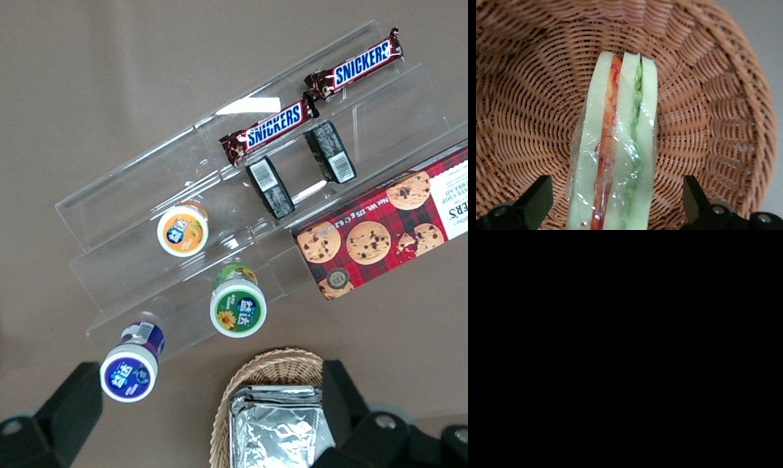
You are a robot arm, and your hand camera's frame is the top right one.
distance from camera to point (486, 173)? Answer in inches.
about 9.2 inches

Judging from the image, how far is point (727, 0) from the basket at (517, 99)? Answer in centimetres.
about 21.7 centimetres

